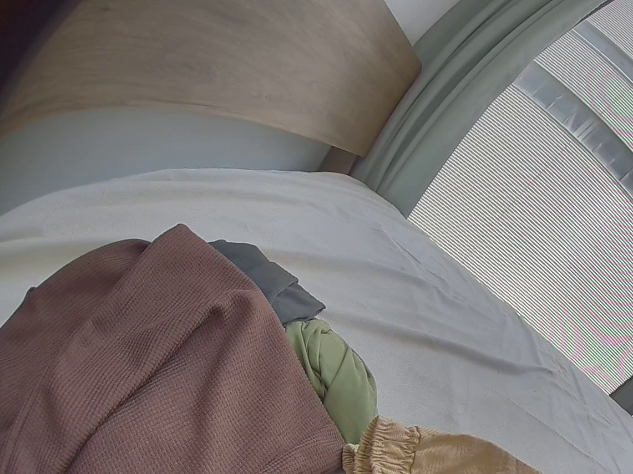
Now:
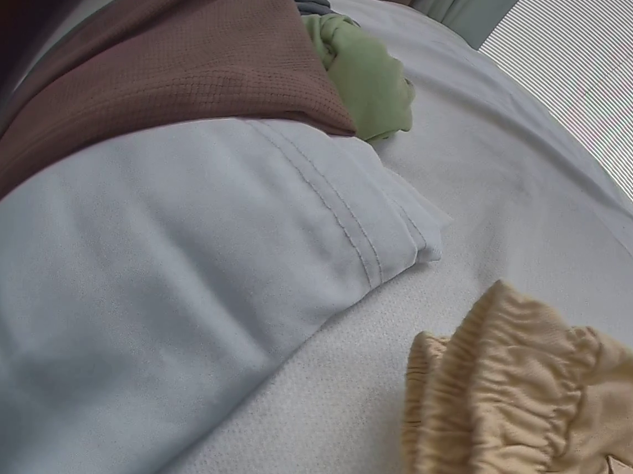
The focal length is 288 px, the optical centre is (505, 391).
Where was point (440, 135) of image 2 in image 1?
[393, 395]
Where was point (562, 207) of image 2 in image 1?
[483, 413]
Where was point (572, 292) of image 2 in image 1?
out of view
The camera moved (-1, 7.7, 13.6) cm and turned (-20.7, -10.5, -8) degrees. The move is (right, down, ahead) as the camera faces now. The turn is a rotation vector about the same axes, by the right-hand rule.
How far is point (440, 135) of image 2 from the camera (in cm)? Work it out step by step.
Match in image 1: (393, 395)
Lens distortion: too large to triangulate
Estimated depth ≈ 17.8 cm
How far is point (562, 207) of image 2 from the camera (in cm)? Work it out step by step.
Match in image 1: (483, 413)
Lens distortion: too large to triangulate
Estimated depth ≈ 27.3 cm
